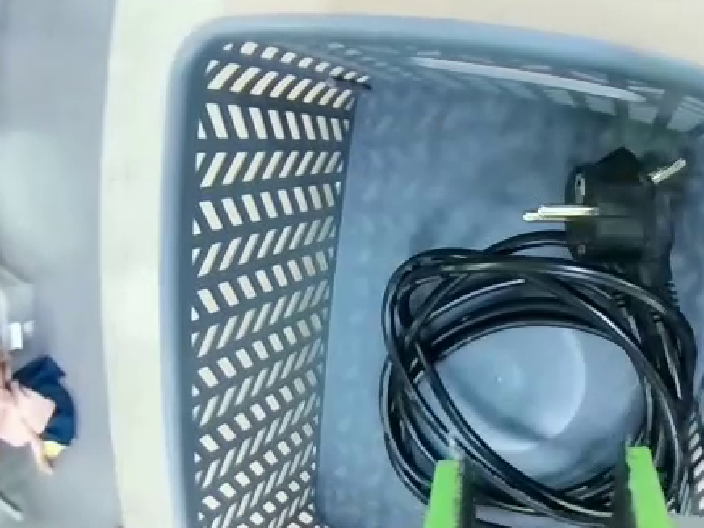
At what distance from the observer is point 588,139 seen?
249mm

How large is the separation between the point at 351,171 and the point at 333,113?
1.40 inches

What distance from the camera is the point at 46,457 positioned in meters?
2.125

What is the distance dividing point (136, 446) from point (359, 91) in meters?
1.924

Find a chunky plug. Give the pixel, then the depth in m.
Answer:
(614, 199), 0.183 m

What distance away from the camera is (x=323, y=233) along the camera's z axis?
30.3cm

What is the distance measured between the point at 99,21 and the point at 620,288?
6.004ft

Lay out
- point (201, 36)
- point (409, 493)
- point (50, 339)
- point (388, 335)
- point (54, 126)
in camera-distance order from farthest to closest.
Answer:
point (50, 339)
point (54, 126)
point (409, 493)
point (388, 335)
point (201, 36)

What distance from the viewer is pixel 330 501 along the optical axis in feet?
1.183

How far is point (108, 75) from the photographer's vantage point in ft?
5.316

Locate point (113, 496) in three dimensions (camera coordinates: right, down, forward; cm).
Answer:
(-95.9, 89.1, 205.8)

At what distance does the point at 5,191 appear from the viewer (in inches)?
77.96

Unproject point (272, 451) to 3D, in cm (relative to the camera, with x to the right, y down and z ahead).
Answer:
(-4.5, 10.1, 30.6)

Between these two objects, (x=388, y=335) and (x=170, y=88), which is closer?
(x=170, y=88)

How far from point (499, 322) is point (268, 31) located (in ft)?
0.556

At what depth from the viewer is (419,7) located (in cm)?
27.6

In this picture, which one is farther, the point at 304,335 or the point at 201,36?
the point at 304,335

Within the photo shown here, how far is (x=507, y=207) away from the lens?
0.273 meters
